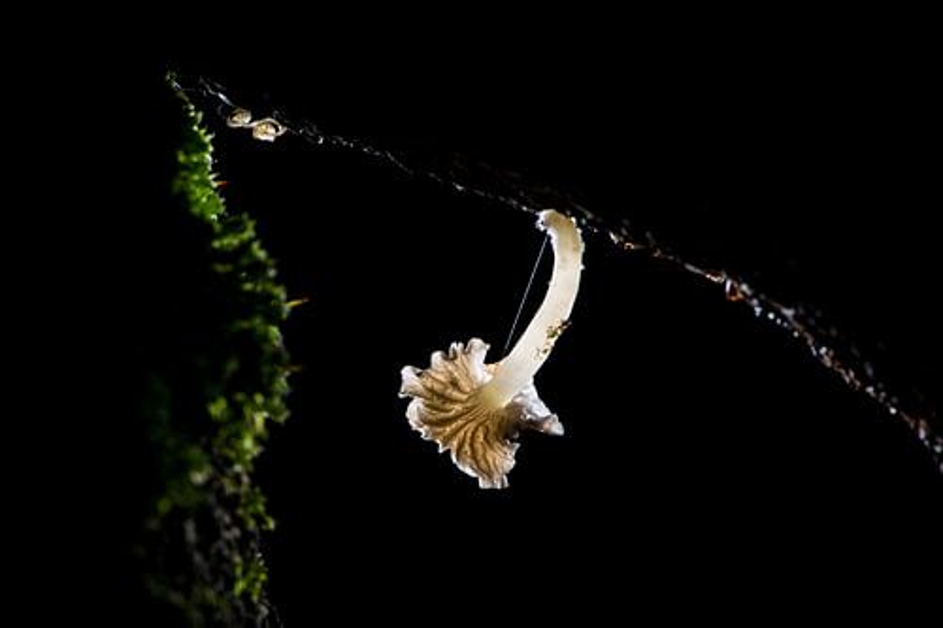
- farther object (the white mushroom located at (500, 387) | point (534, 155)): the white mushroom located at (500, 387)
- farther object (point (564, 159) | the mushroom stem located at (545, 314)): the mushroom stem located at (545, 314)
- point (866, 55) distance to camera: 6 centimetres
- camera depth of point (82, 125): 6 centimetres
